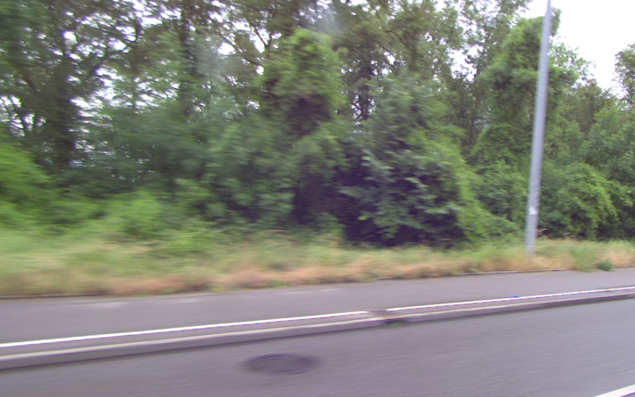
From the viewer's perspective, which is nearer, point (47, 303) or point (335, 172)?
point (47, 303)

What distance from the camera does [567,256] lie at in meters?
14.3

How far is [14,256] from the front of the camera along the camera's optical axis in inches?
327

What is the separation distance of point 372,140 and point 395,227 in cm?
364

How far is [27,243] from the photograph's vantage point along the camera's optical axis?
9237mm

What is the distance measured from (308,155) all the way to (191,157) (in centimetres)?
337

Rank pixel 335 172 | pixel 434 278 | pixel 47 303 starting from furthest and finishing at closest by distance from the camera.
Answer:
pixel 335 172
pixel 434 278
pixel 47 303

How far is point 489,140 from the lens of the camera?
23.0 m

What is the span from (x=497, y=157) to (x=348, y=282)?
47.1 feet

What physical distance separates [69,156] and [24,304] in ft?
44.6

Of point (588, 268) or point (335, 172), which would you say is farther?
point (335, 172)

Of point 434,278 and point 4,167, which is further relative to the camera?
point 4,167

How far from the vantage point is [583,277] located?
38.6 ft

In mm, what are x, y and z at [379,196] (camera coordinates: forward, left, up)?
(14623, -1946, 54)

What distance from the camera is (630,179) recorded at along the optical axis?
73.6 ft

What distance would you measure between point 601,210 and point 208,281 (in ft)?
63.1

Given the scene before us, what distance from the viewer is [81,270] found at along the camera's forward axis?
8.32m

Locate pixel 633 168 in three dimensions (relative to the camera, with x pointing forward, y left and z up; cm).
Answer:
(2244, -1597, 150)

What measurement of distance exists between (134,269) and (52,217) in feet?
19.0

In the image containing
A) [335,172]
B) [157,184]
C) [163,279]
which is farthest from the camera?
[335,172]

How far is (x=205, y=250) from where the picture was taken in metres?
11.4

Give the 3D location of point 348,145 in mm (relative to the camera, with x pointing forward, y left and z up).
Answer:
(15691, -1045, 1678)

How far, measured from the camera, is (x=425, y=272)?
11.1 m
